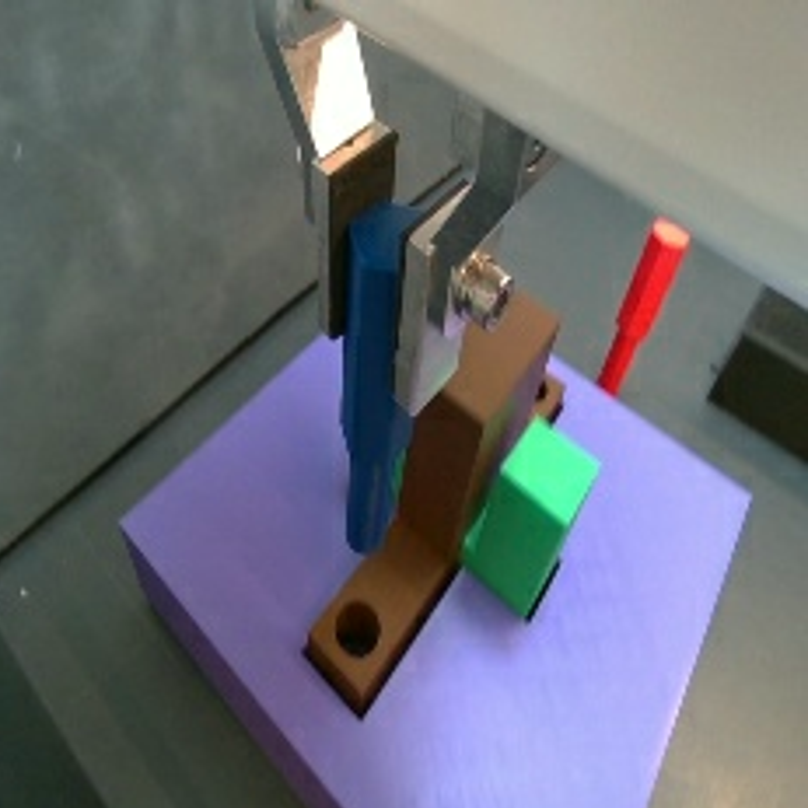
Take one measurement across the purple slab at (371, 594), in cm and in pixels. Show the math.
Real span ≈ 25.3 cm
Edges: (131, 513), (680, 699)
Span in the image = √((680 - 131)² + (699 - 513)²) = 580 px
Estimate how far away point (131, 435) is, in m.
0.35
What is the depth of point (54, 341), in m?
0.32
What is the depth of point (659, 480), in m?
0.29
